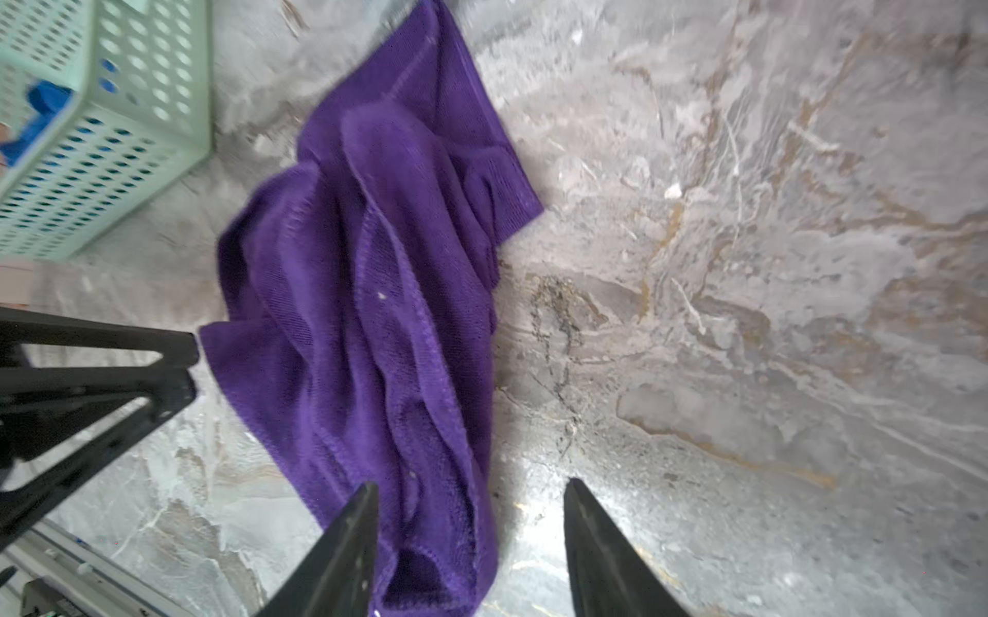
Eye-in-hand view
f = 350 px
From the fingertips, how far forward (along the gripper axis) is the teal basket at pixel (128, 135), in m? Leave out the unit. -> 0.220
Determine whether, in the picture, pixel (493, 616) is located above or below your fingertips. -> Below.
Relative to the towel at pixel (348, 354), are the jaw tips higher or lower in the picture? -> Lower.
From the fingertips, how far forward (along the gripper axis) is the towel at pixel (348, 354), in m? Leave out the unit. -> 0.072
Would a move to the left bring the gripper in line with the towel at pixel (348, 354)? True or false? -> True.
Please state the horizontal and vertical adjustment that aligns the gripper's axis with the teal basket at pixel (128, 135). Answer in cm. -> left: 24.9 and up: 7.6
